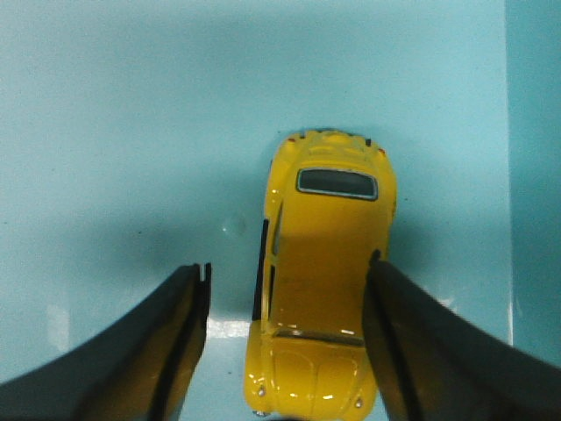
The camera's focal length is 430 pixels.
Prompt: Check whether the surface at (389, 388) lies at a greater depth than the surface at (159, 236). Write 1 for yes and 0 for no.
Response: 0

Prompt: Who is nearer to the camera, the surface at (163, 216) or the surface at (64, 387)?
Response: surface at (64, 387)

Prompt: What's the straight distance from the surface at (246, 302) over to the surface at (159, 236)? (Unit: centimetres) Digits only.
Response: 4.4

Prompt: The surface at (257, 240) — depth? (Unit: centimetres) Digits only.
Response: 17.4

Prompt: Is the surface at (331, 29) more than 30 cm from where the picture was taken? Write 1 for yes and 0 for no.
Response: 0

